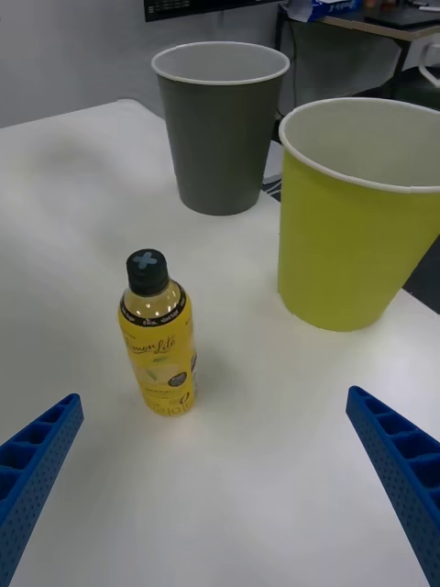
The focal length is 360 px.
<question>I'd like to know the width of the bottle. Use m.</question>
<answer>The bottle: about 0.060 m.</answer>
